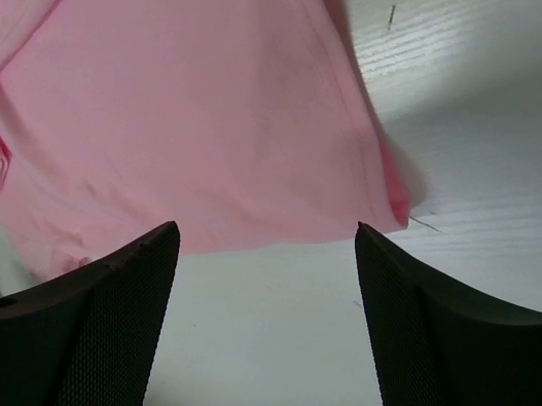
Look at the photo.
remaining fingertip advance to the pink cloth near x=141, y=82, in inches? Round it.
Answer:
Estimated 6 in.
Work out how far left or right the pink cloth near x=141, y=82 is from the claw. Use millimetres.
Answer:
That's 90 mm to the left.
